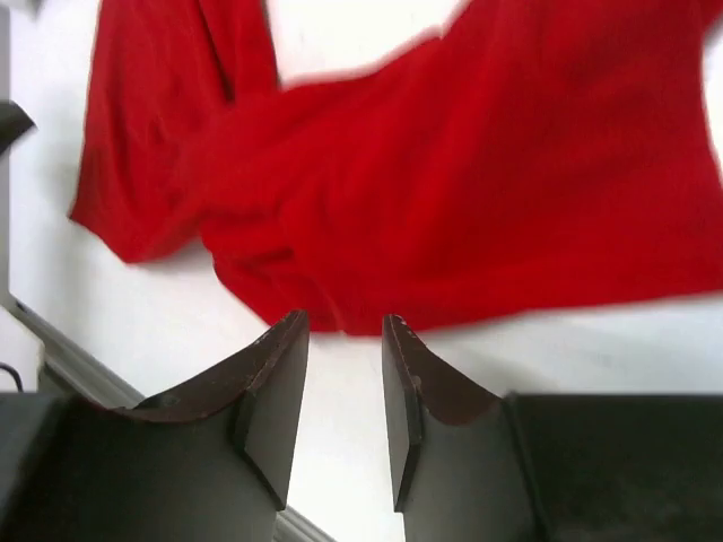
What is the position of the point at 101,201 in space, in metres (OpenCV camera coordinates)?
(-0.251, -0.073, 0.422)

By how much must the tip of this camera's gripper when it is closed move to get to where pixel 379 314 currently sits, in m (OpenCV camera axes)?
(0.014, 0.000, 0.049)

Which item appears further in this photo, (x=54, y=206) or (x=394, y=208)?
(x=54, y=206)

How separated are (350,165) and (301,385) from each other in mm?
95

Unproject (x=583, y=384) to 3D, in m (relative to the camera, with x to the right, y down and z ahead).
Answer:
(0.089, 0.043, 0.176)

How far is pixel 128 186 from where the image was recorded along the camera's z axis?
0.378 metres

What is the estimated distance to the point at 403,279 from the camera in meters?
0.189

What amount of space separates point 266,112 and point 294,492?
232 millimetres

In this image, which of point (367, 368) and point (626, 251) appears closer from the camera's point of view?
point (626, 251)

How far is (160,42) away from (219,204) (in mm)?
219

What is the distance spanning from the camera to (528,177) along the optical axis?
0.537ft

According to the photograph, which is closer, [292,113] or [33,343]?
[292,113]

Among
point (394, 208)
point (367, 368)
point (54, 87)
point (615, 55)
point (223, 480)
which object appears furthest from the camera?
point (54, 87)

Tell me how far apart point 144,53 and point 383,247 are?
0.316 metres

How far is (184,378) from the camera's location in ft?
1.178

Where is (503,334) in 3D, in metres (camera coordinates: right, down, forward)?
(0.062, 0.025, 0.195)

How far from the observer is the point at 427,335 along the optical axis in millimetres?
218

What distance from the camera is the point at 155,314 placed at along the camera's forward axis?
38.3 centimetres

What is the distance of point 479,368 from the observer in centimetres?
20.2

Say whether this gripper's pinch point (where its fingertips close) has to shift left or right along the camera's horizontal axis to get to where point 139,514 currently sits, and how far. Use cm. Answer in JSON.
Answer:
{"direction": "left", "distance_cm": 1.7}

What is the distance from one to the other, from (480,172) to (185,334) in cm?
27.9

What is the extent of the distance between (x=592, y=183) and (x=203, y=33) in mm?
278

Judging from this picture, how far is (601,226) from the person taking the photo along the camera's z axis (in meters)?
0.163

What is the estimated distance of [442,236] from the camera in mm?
177

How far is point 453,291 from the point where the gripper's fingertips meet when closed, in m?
0.060

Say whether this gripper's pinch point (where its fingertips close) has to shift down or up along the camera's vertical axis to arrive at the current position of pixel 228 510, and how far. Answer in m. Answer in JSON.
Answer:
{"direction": "down", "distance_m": 0.021}

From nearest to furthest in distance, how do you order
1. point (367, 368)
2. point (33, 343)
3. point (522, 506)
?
point (522, 506), point (367, 368), point (33, 343)
